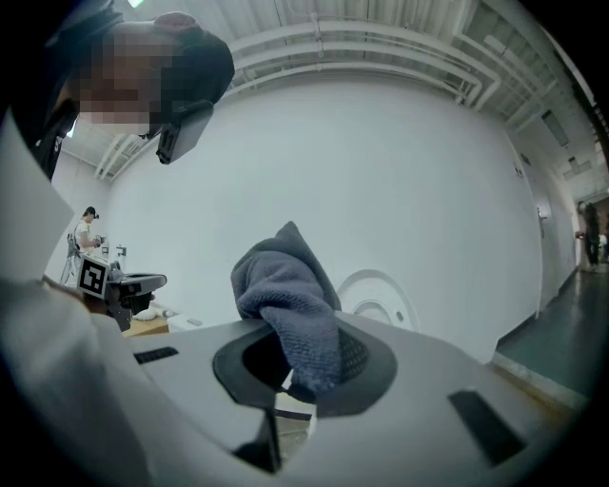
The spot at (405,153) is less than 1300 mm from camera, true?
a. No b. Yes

b

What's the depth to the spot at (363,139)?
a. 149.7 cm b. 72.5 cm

b

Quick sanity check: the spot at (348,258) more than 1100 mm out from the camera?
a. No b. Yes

a

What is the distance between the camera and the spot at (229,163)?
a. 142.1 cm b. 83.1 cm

b

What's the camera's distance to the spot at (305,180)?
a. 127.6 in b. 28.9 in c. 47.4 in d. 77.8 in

b

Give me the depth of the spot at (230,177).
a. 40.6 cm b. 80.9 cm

b

